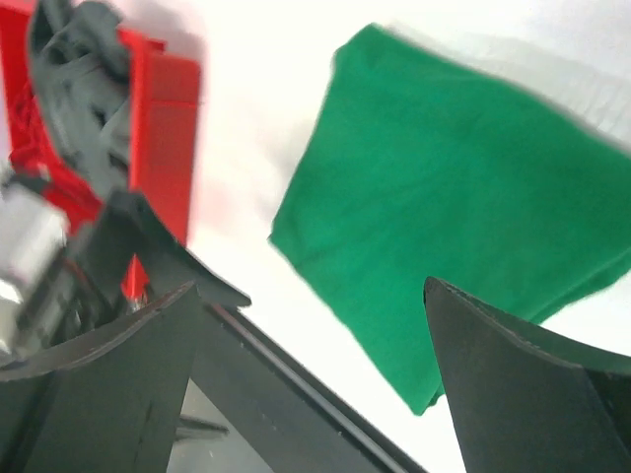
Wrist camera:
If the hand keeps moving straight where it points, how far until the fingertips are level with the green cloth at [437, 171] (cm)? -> 12.1 cm
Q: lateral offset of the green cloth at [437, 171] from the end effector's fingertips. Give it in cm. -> right: 8.7 cm
